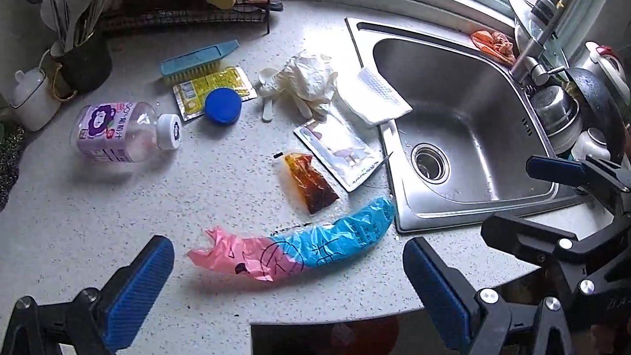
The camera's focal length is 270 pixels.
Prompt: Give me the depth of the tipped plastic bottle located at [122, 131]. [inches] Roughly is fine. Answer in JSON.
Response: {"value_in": 9}

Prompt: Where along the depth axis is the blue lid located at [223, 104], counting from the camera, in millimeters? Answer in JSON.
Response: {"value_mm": 302}

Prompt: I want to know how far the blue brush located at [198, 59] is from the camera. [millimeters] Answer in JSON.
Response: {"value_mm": 339}

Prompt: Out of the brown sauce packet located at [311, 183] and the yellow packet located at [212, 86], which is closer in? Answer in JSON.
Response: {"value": "brown sauce packet"}

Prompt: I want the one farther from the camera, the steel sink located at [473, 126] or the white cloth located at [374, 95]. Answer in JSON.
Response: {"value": "steel sink"}

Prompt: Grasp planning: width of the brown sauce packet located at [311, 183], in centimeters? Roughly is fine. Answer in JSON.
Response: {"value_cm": 3}

